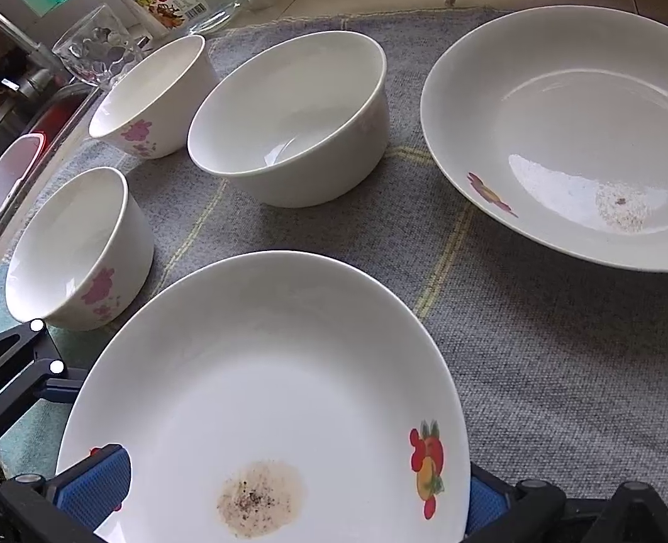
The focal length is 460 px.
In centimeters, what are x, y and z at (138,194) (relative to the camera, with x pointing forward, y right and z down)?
(32.4, -14.3, -6.1)

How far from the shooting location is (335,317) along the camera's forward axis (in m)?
0.158

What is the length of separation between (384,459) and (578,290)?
0.105 metres

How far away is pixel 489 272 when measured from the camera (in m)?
0.192

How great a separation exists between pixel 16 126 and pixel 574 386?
1.150m

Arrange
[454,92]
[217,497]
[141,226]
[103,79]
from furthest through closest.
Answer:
[103,79], [141,226], [454,92], [217,497]

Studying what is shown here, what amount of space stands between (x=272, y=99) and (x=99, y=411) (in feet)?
0.644

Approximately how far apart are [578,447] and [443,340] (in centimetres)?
6.8

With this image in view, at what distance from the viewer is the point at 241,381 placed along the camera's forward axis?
0.174 metres

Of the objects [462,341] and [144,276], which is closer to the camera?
[462,341]

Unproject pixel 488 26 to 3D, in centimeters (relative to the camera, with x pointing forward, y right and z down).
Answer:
(22.8, 8.9, -14.0)

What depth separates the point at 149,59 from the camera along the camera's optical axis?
0.345 m

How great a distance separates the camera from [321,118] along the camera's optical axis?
0.890ft

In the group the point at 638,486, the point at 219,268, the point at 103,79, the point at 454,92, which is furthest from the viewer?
the point at 103,79

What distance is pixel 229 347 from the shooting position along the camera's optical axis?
0.587ft

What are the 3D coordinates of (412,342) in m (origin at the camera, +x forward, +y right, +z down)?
(0.134, 0.023, 0.020)

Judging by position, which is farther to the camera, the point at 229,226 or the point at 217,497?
the point at 229,226

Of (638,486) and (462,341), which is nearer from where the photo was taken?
(638,486)

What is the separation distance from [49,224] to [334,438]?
24.9cm

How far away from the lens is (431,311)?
0.192 m

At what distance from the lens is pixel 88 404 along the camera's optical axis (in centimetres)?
16.8

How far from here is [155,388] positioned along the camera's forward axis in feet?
0.585
